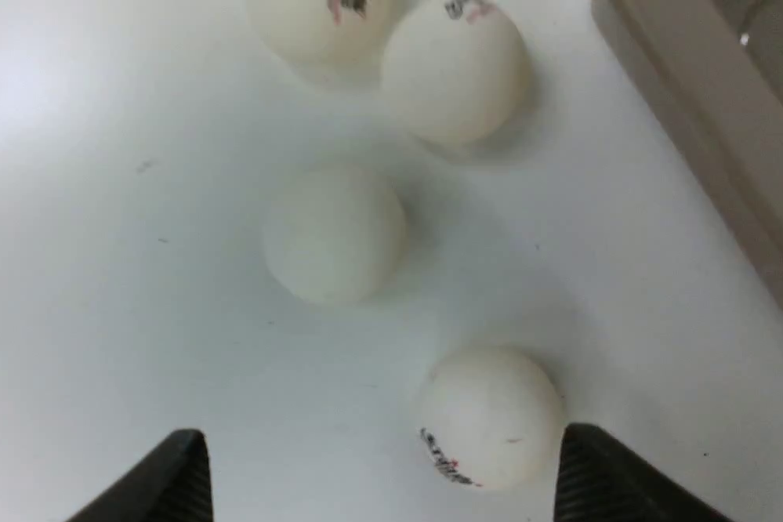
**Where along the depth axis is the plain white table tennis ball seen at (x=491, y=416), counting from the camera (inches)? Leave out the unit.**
8

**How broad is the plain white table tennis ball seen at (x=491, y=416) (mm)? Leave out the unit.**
42

